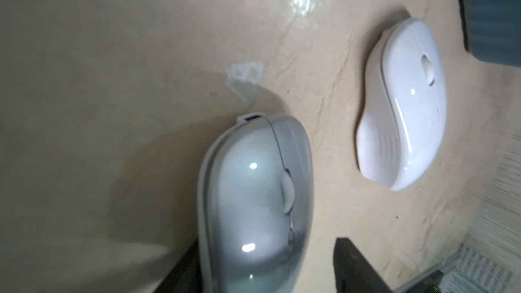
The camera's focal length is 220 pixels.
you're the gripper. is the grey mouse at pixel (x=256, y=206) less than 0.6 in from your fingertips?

Nope.

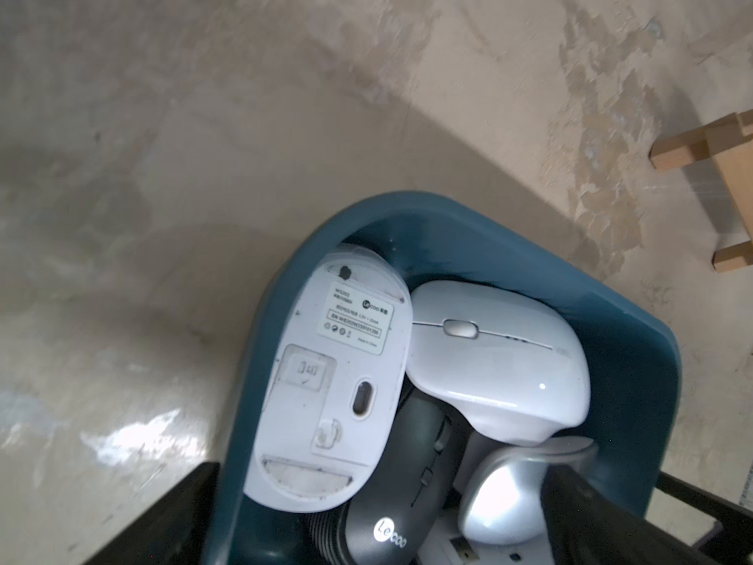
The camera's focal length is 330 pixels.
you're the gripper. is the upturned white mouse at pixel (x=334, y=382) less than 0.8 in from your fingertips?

Nope.

